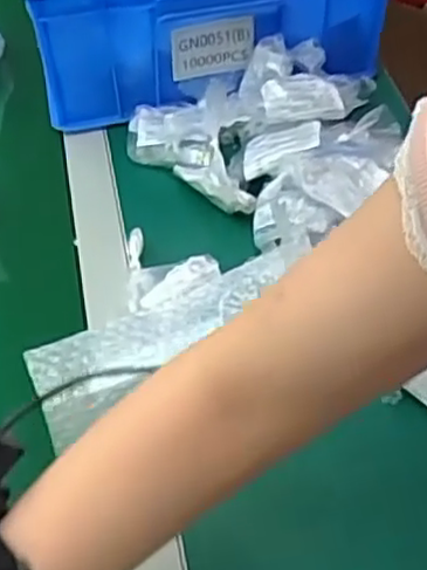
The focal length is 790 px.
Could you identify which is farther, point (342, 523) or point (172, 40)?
point (172, 40)

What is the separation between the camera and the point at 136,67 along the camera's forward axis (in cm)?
72.0

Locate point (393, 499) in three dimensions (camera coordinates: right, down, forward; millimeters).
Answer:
(123, 146, 563)

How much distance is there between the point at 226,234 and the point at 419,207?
513 millimetres

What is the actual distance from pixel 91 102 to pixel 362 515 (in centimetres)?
43.6

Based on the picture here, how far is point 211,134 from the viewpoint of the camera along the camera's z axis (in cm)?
67.9

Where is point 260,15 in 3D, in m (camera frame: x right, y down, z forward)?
(0.043, -0.246, 0.702)

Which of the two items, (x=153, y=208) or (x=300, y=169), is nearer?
(x=300, y=169)

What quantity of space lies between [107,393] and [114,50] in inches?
13.24

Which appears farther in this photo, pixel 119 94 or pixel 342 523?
pixel 119 94

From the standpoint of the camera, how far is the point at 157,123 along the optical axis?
72.0 cm

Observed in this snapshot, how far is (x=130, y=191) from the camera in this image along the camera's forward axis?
0.757 m

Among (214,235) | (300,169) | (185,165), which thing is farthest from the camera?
(214,235)

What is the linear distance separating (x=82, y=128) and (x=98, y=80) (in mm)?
57

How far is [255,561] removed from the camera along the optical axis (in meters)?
0.556

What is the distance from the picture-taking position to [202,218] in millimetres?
769

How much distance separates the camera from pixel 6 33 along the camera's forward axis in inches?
32.32

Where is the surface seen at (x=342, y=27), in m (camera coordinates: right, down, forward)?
(0.124, -0.247, 0.741)

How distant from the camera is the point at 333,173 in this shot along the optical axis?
656mm

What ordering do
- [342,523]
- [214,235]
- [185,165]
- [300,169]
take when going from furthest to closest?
[214,235] > [185,165] > [300,169] > [342,523]

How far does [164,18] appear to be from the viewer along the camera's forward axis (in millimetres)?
662

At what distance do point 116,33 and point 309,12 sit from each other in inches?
7.04

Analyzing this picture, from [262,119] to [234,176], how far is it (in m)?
0.058
